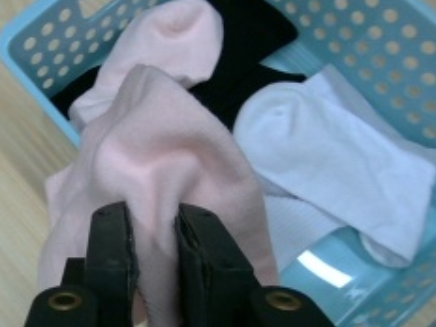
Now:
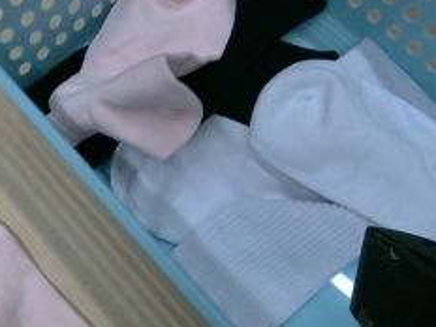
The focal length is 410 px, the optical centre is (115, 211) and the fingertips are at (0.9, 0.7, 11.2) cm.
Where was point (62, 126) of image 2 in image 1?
[80, 132]
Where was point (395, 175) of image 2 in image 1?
[346, 176]
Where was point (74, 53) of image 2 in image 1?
[88, 70]
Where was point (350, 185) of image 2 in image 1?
[311, 183]
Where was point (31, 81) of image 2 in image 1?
[52, 93]
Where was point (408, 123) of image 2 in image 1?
[359, 135]
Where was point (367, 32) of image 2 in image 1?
[330, 59]
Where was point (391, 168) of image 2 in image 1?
[343, 170]
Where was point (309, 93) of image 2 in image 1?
[279, 109]
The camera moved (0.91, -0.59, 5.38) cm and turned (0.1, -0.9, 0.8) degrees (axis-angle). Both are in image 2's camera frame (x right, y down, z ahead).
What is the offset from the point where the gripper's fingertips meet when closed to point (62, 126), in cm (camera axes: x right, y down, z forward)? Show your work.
In image 1: (80, 132)
Lens distortion: small
Corrected for the turn = (80, 132) rotated by (-0.1, 0.9, -0.8) degrees = (85, 133)
Shift in x = 85 - 62 = 23 px
Pixels from centre = 85 - 115 = -30 px
Depth = (focal length · move right - pixels from centre · move ahead) / shift = (410 · 0.91 - (-30) · 5.38) / 23 = (373.1 - (-161.4)) / 23 = 534.5 / 23 = 23.2 cm
Right of the camera = (x - centre x) · depth / focal length = (62 - 115) · 23.2 / 410 = -3.0 cm
Down from the camera = (y - centre y) · depth / focal length = (126 - 211) · 23.2 / 410 = -4.8 cm
From the fingertips = (right, down, depth) - fingertips = (-3.0, -4.8, 23.2) - (0.9, 0.7, 11.2) = (-3.9, -5.5, 12.0) cm
Between the fingers? no
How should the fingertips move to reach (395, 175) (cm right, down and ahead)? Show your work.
In image 1: (346, 176)
Lens distortion: small
Corrected for the turn = (346, 176) rotated by (-0.1, 0.9, -0.8) degrees = (354, 173)
Shift in x = 354 - 395 = -41 px
Pixels from centre = 354 - 115 = 239 px
Depth = (focal length · move right - pixels from centre · move ahead) / shift = (410 · 0.91 - 239 · 5.38) / (-41) = (373.1 - 1285.82) / (-41) = -912.72 / (-41) = 22.3 cm
Right of the camera = (x - centre x) · depth / focal length = (395 - 115) · 22.3 / 410 = 15.2 cm
Down from the camera = (y - centre y) · depth / focal length = (175 - 211) · 22.3 / 410 = -2.0 cm
From the fingertips = (right, down, depth) - fingertips = (15.2, -2.0, 22.3) - (0.9, 0.7, 11.2) = (14.3, -2.7, 11.1) cm
Between the fingers? no
